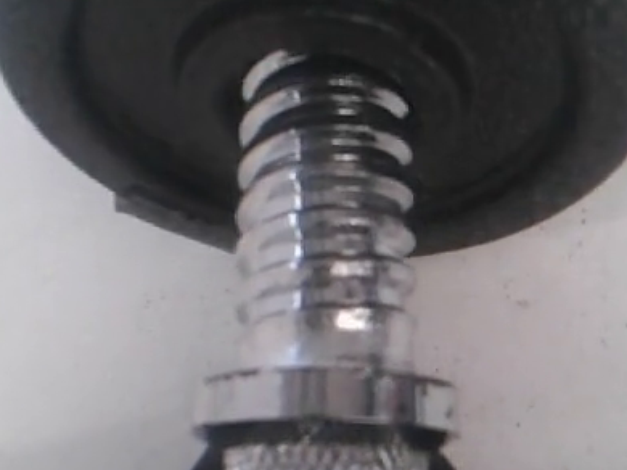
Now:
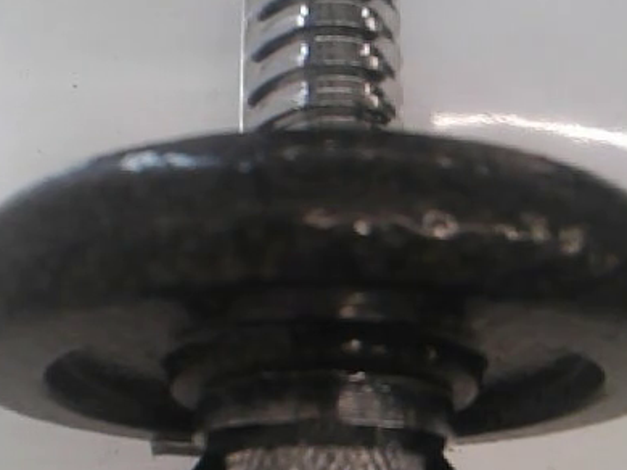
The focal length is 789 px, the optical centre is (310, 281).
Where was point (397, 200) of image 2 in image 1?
moved
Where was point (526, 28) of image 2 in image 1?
out of view
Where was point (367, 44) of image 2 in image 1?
out of view
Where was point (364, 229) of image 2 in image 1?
moved
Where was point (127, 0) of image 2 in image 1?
out of view
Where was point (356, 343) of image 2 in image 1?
moved
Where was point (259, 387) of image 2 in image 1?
moved
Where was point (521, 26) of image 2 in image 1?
out of view
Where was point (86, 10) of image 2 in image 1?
out of view
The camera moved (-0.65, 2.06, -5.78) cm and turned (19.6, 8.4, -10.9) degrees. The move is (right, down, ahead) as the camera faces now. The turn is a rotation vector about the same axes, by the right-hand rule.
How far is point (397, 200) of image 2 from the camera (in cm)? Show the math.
Same point in image 1: it moved, so can't triangulate
Estimated depth ≈ 5.6 cm
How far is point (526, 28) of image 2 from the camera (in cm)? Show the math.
Same point in image 1: out of view, so can't triangulate
Estimated depth ≈ 29.6 cm
